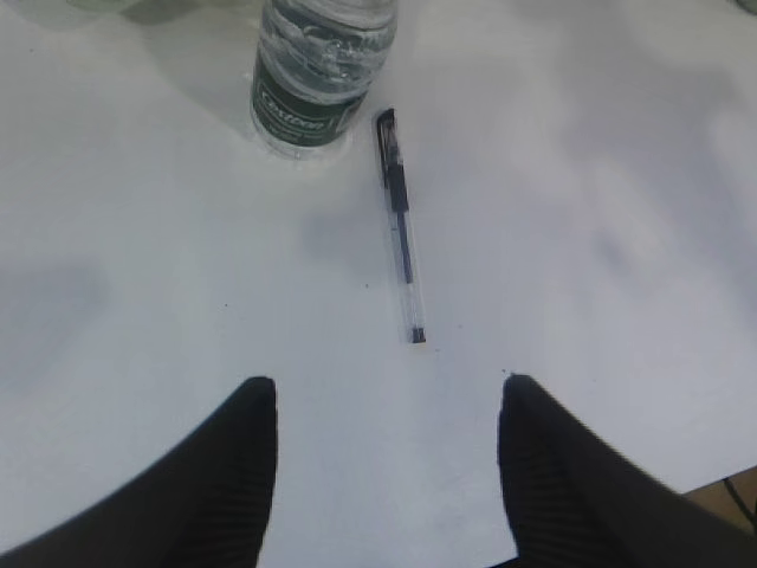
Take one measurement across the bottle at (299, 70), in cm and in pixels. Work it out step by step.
Physical size ≈ 6.2 cm
Opposite edges: (254, 68), (375, 75)
Size in pixels = √((375 − 254)² + (75 − 68)²) = 121 px
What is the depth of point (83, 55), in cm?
33.7
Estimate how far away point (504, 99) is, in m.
0.407
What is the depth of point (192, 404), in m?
0.317
